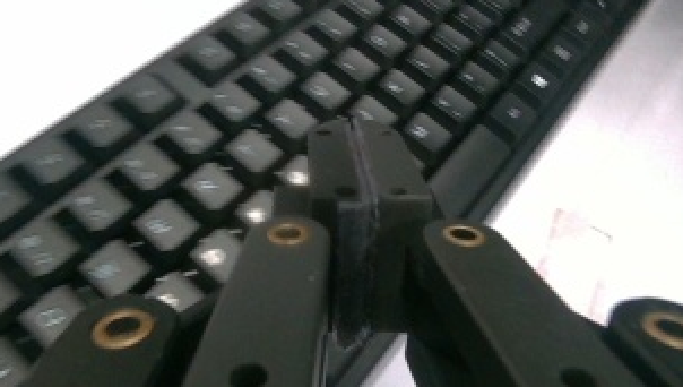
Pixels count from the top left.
I want to know how far the spot at (193, 164) is from the camera. (in millimeters) Tell me briefly. -> Somewhere near 157 mm.
i need the depth for the spot at (629, 331)
(in millimeters) Tell me briefly. -> Depth: 64 mm.
Which is further into the scene, the spot at (139, 39) or the spot at (417, 204)? Answer in a sentence. -> The spot at (139, 39), it's more distant.
